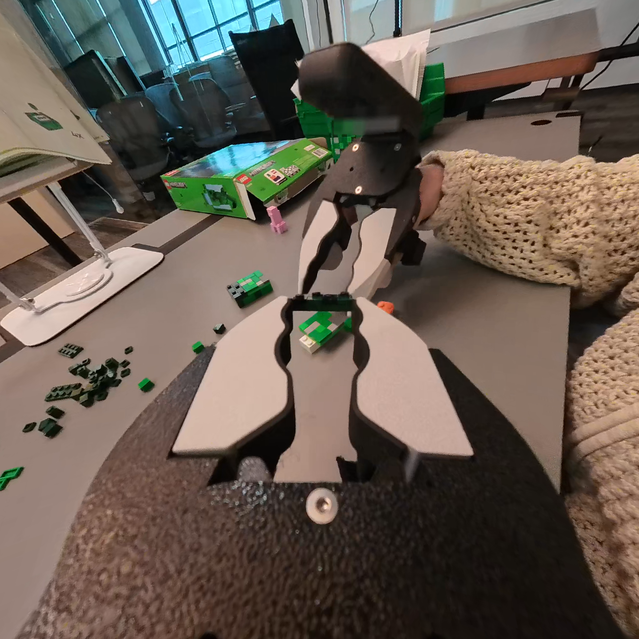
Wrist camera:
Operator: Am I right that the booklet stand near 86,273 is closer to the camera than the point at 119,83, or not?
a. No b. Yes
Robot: b
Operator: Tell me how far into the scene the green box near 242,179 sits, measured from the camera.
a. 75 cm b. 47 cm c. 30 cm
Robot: b
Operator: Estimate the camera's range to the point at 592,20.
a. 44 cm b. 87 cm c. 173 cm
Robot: b
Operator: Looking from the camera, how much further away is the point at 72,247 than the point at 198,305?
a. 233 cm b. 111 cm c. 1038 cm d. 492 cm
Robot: a
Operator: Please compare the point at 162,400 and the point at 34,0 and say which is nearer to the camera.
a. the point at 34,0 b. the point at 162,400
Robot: b
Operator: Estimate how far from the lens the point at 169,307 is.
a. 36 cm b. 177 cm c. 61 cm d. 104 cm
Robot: a
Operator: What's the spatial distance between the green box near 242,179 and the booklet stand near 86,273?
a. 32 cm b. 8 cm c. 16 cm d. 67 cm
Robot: a
